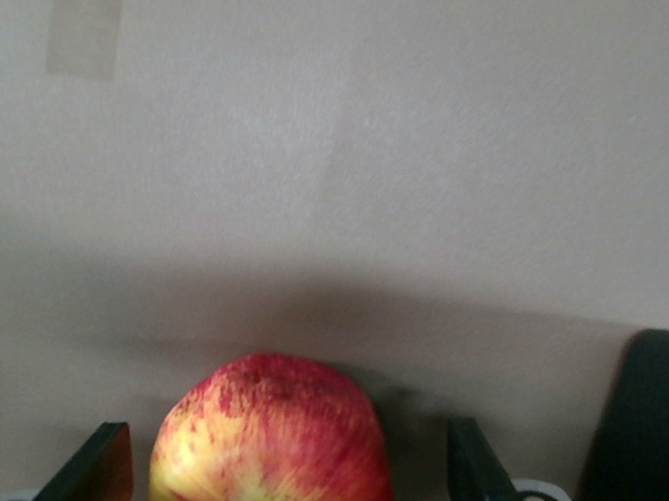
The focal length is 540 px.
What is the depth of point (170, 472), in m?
0.14
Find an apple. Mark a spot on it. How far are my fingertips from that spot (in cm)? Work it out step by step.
Where the fingertips would meet: at (292, 432), depth ≈ 16.4 cm
Apple: at (268, 465), depth ≈ 13.1 cm
Forward = object depth − fingertip depth = 13.1 − 16.4 = -3.3 cm
Right of the fingertips ≈ -0.4 cm
Down from the fingertips ≈ -0.5 cm
Total distance = √(forward² + right² + down²) = √((-3.3)² + (-0.4)² + (-0.5)²) = 3.4 cm
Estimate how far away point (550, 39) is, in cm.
18.9
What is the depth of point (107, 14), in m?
0.18
